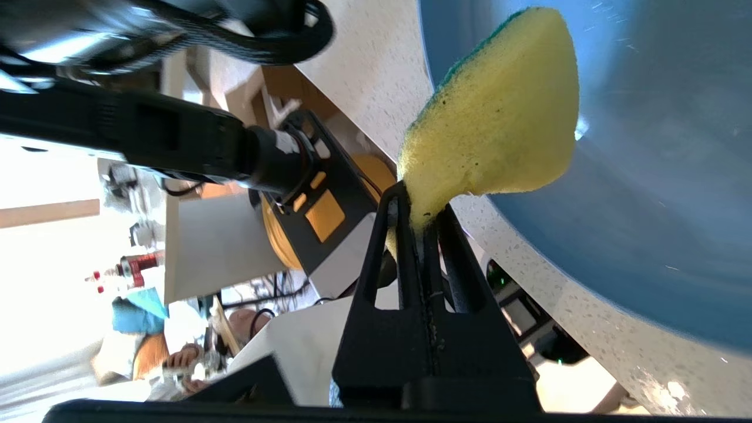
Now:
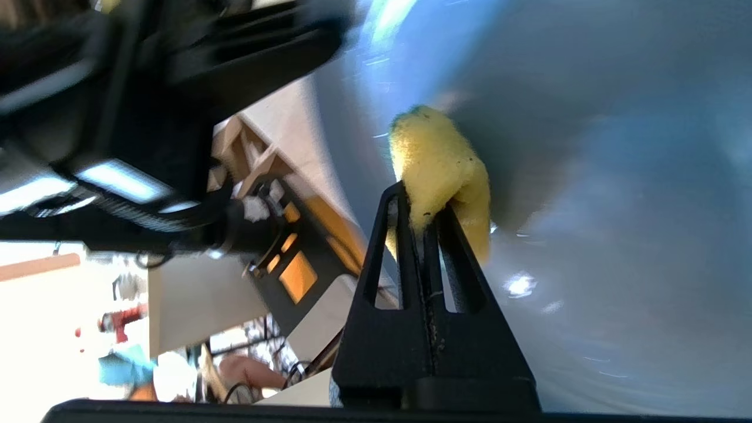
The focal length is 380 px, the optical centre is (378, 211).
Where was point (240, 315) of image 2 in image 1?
[253, 267]
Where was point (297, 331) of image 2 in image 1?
[321, 269]
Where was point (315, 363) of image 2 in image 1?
[338, 298]
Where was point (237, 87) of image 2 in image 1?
out of view
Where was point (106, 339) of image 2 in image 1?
[124, 281]
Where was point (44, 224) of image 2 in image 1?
[82, 125]
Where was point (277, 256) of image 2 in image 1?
[303, 195]
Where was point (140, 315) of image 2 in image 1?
[156, 261]
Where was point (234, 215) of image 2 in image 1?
[265, 144]
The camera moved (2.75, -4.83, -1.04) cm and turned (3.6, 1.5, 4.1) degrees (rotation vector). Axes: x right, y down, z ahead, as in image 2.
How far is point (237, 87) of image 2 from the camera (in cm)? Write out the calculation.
Match in image 1: out of view, so can't triangulate
Depth by eye: about 15.9 cm
